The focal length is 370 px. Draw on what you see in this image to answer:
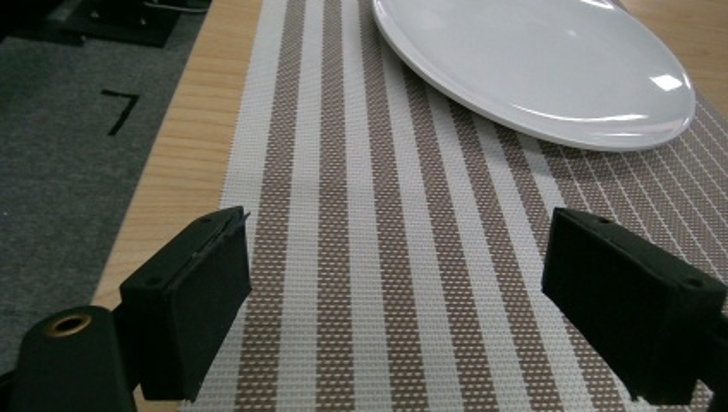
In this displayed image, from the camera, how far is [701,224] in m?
0.181

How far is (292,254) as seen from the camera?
132 millimetres

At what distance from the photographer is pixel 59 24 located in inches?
44.10

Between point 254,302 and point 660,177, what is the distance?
0.212m

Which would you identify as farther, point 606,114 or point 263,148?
point 606,114

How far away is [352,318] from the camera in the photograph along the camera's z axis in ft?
0.403

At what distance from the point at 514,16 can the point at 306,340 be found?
0.267 metres

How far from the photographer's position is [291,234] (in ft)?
0.447

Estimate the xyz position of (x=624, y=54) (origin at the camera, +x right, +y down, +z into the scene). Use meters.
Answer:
(0.176, -0.103, 0.250)

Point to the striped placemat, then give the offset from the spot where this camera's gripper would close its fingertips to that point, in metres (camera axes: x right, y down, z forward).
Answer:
(387, 258), offset (-0.001, 0.012, 0.024)

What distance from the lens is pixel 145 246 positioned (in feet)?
0.410

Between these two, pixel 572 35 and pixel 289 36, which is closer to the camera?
pixel 289 36

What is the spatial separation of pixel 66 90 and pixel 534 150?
4.022 ft

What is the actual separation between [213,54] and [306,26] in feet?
0.189

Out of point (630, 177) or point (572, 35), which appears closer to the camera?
point (630, 177)

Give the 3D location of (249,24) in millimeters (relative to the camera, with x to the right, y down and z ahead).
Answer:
(-64, -101, 207)

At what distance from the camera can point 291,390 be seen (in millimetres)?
108

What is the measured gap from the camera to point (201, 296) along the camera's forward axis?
0.070m
